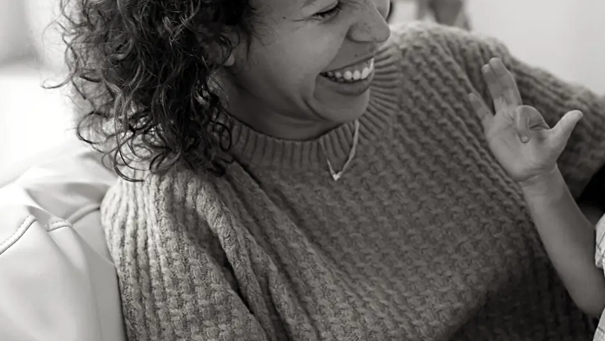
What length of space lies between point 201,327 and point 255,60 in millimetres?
368

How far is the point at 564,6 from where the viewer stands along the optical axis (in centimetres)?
316

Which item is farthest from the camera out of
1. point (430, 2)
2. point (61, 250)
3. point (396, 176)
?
point (430, 2)

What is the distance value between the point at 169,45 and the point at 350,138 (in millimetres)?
323

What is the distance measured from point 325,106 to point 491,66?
0.26m

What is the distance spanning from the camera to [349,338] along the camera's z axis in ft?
4.64

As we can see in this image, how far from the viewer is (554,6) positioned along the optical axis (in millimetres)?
3176

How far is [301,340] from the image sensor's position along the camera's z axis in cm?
140

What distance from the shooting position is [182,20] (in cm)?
138

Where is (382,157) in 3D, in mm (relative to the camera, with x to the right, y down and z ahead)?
(115, -19, 1606)

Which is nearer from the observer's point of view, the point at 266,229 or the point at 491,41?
the point at 266,229

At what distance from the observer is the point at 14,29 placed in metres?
2.83

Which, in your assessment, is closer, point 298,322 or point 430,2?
point 298,322

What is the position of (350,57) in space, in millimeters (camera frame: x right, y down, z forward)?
(64, -149, 1467)

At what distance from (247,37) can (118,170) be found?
0.79 ft

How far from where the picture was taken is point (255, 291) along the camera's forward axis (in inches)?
54.5

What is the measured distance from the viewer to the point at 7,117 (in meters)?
2.65

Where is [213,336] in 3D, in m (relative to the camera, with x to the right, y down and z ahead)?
(-0.10, 0.19, 1.31)

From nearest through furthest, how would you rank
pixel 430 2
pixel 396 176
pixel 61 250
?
pixel 61 250
pixel 396 176
pixel 430 2

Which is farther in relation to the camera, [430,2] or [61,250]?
[430,2]

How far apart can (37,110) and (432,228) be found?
132cm

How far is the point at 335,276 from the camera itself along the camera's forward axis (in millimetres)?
1464

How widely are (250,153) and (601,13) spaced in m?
1.89
